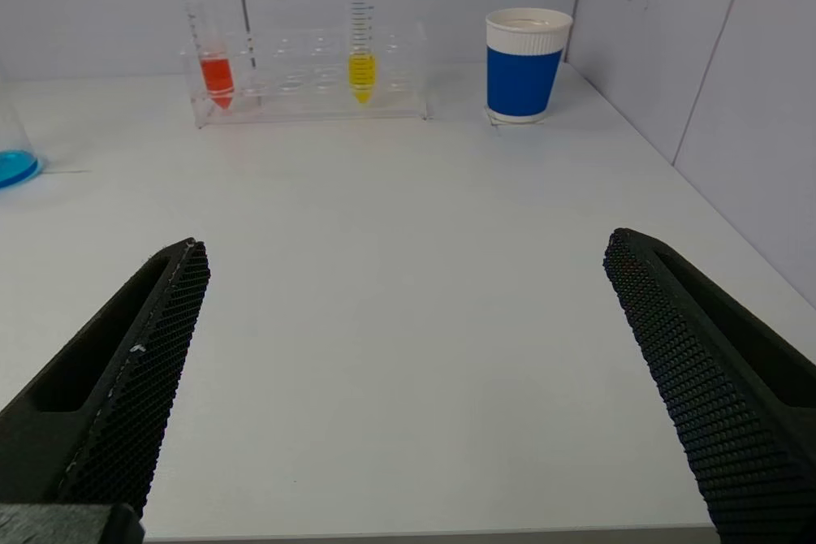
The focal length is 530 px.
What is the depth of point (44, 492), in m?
0.065
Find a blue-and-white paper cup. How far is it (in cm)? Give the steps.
Location: (526, 31)
Opposite edges: (529, 8), (529, 122)
Apparent span = 122 - 8 = 114 px
Physical span ≈ 10.7 cm
Distance from the camera = focal length · physical span / apparent span = 530 · 10.7 / 114 = 49.7 cm
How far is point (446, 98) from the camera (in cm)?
57.5
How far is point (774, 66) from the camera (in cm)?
32.9
